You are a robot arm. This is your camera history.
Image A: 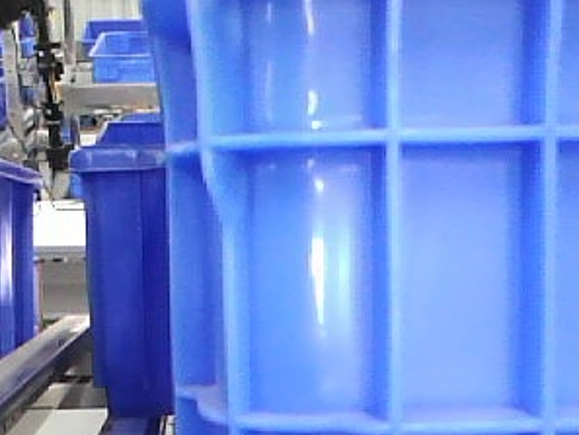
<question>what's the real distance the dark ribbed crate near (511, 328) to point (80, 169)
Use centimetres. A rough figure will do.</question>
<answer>42 cm or so.</answer>
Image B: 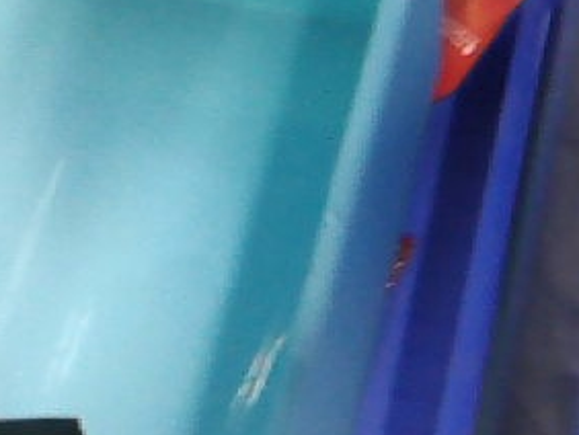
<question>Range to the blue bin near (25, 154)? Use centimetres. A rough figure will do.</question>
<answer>It's 29 cm away.</answer>
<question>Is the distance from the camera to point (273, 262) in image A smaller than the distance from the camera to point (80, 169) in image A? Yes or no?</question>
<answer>yes</answer>
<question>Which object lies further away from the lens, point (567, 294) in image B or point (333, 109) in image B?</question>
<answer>Point (333, 109) in image B is more distant.</answer>
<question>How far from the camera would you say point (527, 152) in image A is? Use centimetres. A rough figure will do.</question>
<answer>Approximately 20 cm.</answer>
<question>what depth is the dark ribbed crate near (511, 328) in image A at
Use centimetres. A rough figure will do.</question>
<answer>That's 21 cm.</answer>
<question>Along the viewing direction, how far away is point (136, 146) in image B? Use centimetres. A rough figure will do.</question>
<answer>28 cm.</answer>
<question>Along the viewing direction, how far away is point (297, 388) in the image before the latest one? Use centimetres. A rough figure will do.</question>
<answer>Estimated at 21 cm.</answer>
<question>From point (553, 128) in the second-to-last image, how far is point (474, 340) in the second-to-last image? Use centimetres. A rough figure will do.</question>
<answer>My estimate is 5 cm.</answer>
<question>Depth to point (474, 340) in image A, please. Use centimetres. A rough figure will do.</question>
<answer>It's about 21 cm away.</answer>
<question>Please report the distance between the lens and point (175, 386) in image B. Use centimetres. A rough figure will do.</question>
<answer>Maybe 26 cm.</answer>
